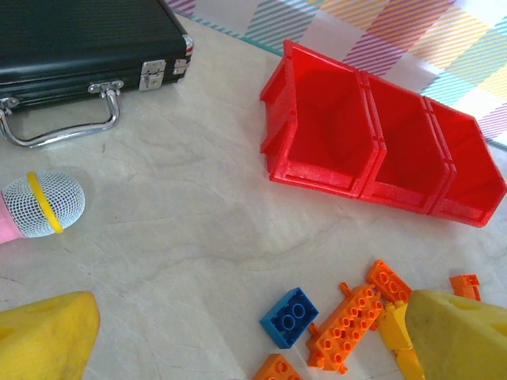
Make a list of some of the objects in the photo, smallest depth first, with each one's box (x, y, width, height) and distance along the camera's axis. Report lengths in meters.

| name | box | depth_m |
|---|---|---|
| pink toy microphone | [0, 171, 86, 72] | 0.224 |
| black briefcase | [0, 0, 193, 147] | 0.264 |
| orange toy brick | [306, 283, 77, 91] | 0.293 |
| blue toy brick | [260, 287, 58, 61] | 0.293 |
| yellow toy brick | [376, 301, 37, 51] | 0.330 |
| orange toy brick | [366, 260, 46, 43] | 0.373 |
| orange toy brick | [449, 274, 32, 28] | 0.411 |
| red plastic storage bin | [360, 72, 96, 141] | 0.439 |
| red plastic storage bin | [261, 41, 125, 157] | 0.450 |
| red plastic storage bin | [426, 98, 81, 129] | 0.470 |
| colorful striped cloth | [166, 0, 341, 149] | 0.524 |

